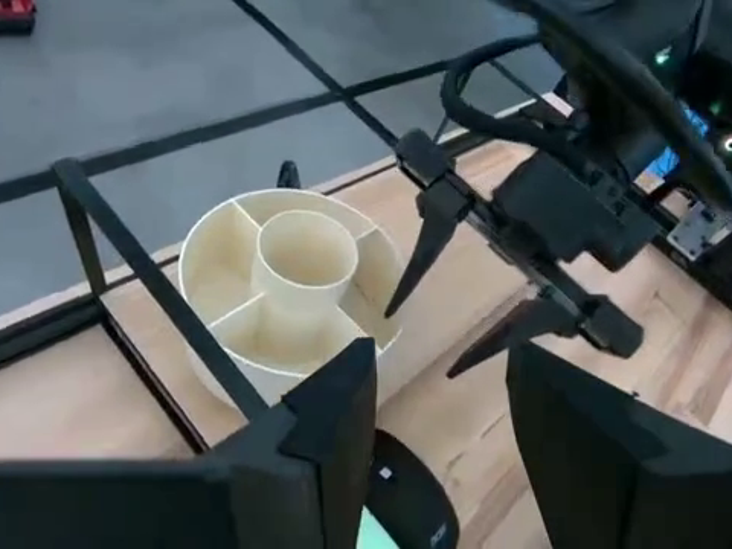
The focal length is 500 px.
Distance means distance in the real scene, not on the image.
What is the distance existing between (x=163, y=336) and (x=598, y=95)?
1.122ft

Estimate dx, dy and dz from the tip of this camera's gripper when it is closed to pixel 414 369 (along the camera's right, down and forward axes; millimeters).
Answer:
(25, 65, 329)

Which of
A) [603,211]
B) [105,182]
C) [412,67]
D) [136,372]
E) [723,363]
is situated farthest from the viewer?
[412,67]

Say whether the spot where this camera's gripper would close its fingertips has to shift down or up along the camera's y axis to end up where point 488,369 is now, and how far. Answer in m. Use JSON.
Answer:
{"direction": "down", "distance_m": 0.081}

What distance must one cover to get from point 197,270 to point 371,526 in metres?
0.209

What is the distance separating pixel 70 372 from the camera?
15.58 inches

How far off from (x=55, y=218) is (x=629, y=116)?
1593 millimetres

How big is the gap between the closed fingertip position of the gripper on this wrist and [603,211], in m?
0.174

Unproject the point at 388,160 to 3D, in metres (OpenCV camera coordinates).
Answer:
(0.029, -0.143, 0.625)

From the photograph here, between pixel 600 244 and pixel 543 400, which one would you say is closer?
pixel 543 400

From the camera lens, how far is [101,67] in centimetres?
190.9

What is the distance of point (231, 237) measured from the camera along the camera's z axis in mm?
347

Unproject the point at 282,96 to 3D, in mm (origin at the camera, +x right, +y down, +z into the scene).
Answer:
(-353, -761, 2146)

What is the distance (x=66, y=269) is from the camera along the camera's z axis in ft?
4.542

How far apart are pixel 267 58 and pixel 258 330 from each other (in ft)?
7.350

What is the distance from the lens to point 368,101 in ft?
7.662

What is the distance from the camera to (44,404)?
0.379 metres

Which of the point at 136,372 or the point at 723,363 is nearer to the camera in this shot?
the point at 136,372

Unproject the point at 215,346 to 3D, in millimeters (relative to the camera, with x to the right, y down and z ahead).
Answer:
(-73, 36, 247)

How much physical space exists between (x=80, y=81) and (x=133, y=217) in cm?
66.7

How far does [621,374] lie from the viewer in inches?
22.05

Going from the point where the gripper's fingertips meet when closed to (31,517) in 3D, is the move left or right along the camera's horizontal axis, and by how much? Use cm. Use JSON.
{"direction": "left", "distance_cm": 4.2}

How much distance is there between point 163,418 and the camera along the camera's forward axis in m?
0.393

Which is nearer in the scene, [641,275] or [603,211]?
[603,211]

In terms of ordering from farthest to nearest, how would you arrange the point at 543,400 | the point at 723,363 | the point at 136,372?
the point at 723,363
the point at 136,372
the point at 543,400

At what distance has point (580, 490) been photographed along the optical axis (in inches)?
2.75

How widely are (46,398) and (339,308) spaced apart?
23.5 centimetres
